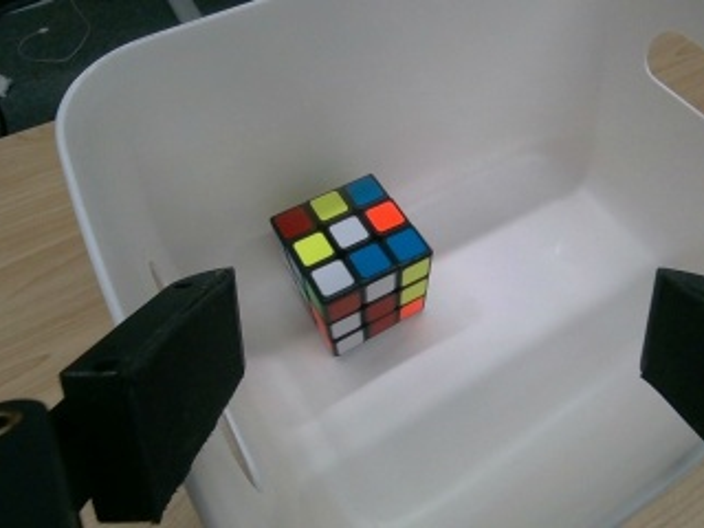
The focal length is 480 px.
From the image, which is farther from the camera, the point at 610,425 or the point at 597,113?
the point at 597,113

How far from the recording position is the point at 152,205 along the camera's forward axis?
0.191 meters

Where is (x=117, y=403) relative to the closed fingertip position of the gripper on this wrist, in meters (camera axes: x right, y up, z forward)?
(-0.051, -0.011, -0.046)

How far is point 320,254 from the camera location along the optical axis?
0.215 meters

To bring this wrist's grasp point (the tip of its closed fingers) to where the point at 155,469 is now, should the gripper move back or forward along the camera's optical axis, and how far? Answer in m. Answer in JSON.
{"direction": "back", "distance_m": 0.041}

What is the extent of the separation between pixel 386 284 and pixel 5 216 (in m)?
0.252

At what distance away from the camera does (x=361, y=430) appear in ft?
0.769

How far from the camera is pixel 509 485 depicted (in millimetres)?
220

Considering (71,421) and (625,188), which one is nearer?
(71,421)

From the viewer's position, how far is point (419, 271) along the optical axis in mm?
221

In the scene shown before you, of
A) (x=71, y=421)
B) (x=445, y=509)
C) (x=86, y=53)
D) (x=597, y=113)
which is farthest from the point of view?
(x=86, y=53)

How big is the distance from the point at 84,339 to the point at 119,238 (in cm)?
15.9

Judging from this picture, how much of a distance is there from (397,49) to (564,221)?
15.5 centimetres

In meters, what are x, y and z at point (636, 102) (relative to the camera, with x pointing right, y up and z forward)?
(0.155, 0.088, 0.246)

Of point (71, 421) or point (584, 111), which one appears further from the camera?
point (584, 111)

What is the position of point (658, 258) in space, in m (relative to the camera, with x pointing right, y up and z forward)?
(0.183, 0.003, 0.269)

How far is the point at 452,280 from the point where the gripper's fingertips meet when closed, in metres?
0.166

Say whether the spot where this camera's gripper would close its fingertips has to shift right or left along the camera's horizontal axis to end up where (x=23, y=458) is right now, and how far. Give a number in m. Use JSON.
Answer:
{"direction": "left", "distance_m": 0.056}

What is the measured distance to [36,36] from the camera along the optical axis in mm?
1499

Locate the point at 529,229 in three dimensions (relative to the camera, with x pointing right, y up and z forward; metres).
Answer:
(0.110, 0.021, 0.288)

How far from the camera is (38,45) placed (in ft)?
4.851

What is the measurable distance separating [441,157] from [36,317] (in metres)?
0.244

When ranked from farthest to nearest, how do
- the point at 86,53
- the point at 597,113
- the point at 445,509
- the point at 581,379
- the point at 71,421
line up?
the point at 86,53
the point at 597,113
the point at 581,379
the point at 445,509
the point at 71,421

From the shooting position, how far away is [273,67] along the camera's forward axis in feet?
0.619

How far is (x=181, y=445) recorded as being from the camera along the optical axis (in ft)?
0.254

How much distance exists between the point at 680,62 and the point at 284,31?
1.186 feet

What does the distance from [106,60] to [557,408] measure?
240 mm
